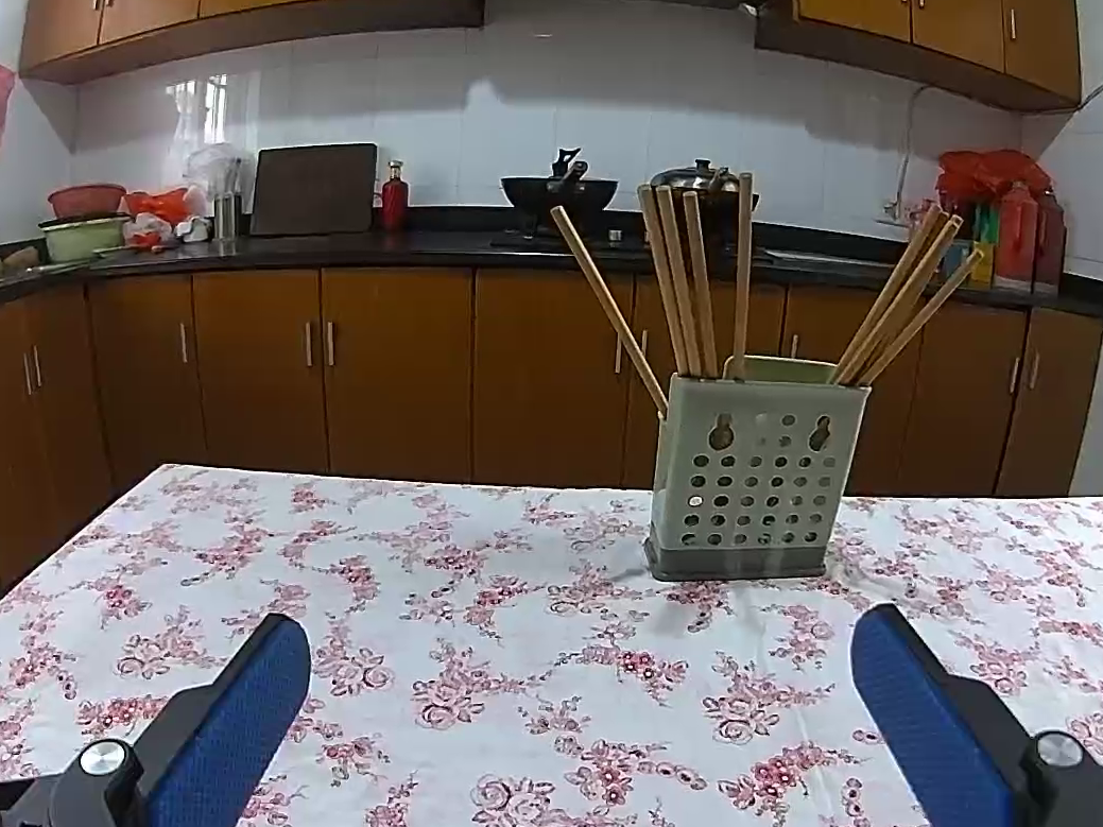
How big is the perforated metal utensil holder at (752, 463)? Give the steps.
Physical size ≈ 15.4 cm
Edges: (742, 578), (770, 357)
Size in the image = √((770 - 742)² + (578 - 357)²) = 223 px
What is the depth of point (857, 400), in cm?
39.7
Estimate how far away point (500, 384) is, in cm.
156.2
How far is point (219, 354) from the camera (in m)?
1.494
